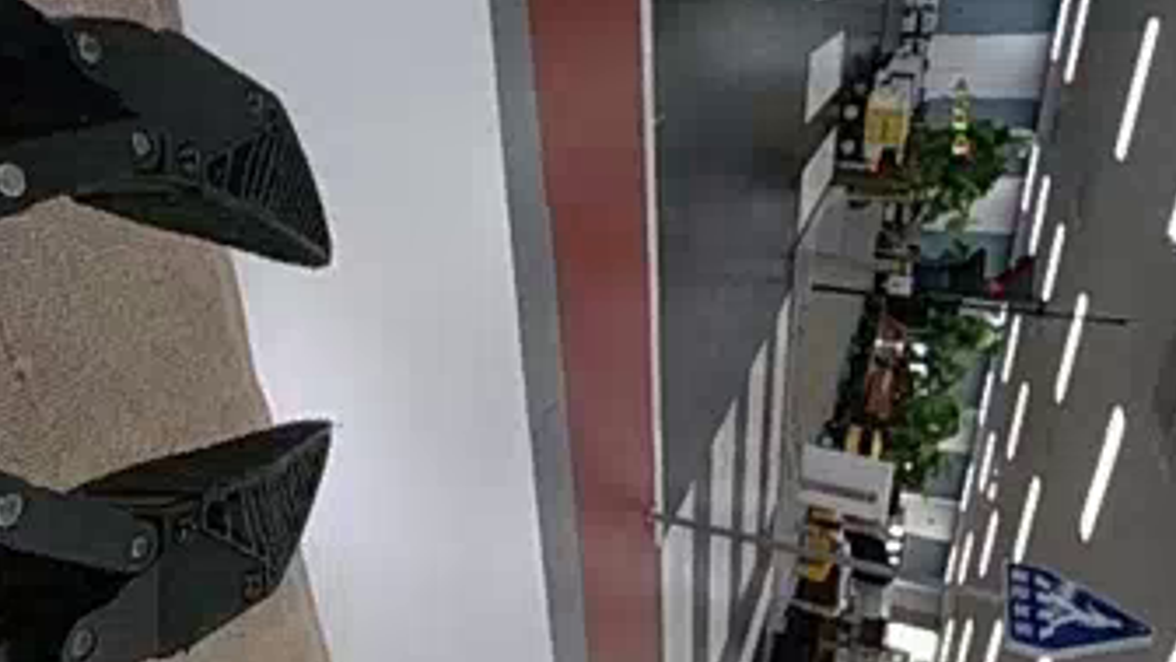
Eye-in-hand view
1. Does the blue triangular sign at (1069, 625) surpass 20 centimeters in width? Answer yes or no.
Yes
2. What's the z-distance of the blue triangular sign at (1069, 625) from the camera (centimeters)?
284.8
